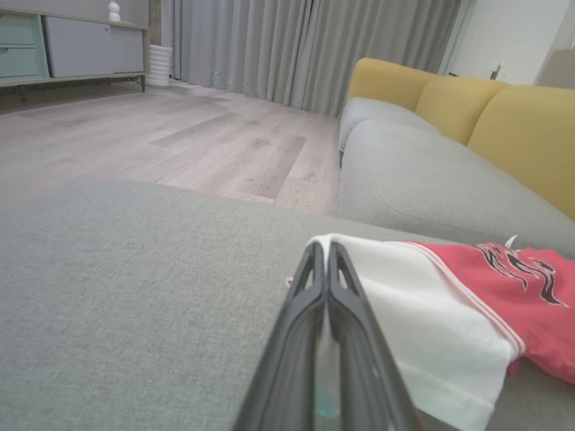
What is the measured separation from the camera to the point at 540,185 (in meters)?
0.851

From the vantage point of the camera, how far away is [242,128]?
7.233 feet

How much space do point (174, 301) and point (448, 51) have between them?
3.624 metres

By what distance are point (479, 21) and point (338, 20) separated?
1.394 meters

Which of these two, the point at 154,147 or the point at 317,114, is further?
the point at 317,114

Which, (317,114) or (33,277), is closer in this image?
(33,277)

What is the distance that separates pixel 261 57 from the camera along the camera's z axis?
11.047 feet

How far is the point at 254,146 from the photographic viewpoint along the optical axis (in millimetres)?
1867

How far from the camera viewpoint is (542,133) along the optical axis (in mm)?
906

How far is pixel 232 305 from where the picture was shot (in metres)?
0.221

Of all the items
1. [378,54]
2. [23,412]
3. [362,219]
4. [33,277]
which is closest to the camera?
[23,412]

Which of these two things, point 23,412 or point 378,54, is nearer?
point 23,412

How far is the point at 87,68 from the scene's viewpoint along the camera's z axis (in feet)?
6.708

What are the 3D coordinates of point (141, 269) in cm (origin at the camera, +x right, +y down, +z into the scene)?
(-11.7, 4.4, 24.9)

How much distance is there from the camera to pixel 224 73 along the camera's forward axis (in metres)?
3.508

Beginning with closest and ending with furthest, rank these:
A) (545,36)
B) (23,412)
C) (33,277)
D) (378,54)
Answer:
(23,412) → (33,277) → (545,36) → (378,54)

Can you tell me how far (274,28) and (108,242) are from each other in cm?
357.4

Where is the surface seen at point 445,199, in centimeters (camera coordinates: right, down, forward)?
(33.2, -3.4, 58.3)

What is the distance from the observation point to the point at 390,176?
2.247 ft

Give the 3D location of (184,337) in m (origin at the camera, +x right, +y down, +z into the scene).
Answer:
(-0.065, 0.079, 0.192)

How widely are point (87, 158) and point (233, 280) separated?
1.375m

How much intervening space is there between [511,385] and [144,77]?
308.9cm

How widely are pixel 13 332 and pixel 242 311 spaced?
0.451 ft
